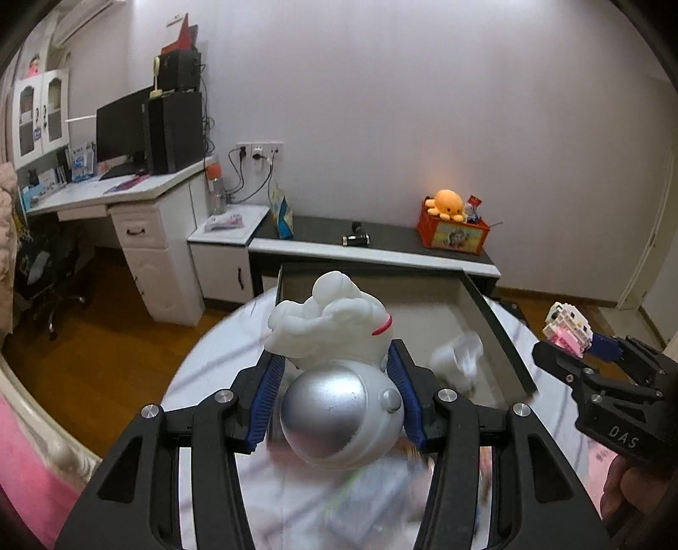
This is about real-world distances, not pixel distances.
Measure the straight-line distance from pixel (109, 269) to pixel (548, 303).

343.9 centimeters.

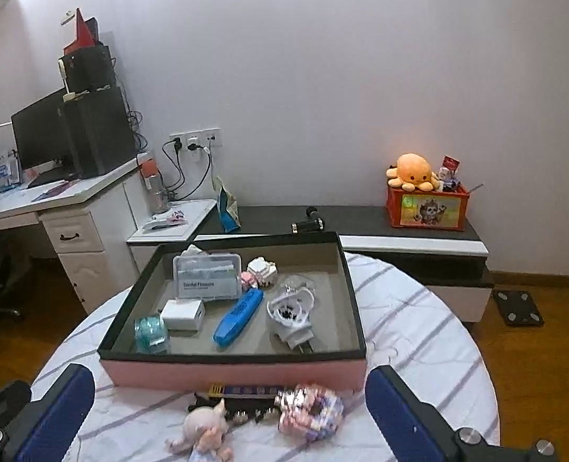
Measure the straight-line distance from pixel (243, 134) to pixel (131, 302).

114.6 centimeters.

